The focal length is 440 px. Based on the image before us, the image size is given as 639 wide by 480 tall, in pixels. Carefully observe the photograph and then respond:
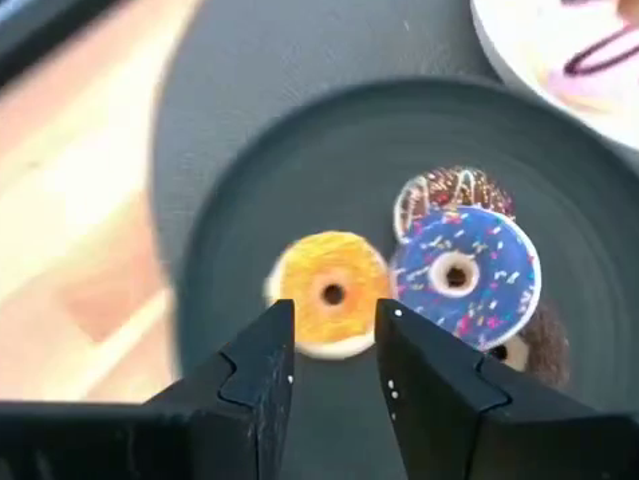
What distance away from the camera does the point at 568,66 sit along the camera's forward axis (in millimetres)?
194

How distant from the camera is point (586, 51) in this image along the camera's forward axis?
0.626ft

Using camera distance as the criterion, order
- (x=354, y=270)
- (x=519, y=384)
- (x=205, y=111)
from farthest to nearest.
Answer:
(x=205, y=111) → (x=354, y=270) → (x=519, y=384)

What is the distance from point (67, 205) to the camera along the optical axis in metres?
0.191

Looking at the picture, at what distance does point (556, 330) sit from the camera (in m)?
0.176

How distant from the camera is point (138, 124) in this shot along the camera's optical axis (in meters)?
0.205

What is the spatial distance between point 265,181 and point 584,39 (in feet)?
0.480

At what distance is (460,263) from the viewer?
0.147 metres

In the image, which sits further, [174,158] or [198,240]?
[174,158]

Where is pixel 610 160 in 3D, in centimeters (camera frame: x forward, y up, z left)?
(18.2, 3.2, -11.6)

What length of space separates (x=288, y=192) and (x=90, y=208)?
9.3 cm

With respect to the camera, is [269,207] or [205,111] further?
[205,111]

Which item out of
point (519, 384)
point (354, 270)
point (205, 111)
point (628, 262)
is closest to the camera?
point (519, 384)

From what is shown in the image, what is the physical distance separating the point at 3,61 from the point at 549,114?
0.255 meters

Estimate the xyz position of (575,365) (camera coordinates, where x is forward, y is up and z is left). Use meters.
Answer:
(0.173, -0.048, -0.098)

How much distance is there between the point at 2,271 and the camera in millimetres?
180

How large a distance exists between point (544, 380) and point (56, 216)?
21.6cm

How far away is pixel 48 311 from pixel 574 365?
0.703 ft

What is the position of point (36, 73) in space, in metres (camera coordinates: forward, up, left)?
(0.212, 0.086, 0.146)

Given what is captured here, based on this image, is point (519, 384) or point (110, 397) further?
point (110, 397)

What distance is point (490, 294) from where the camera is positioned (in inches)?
5.67

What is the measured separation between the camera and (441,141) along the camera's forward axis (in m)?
0.197

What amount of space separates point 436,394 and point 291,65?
0.608 feet
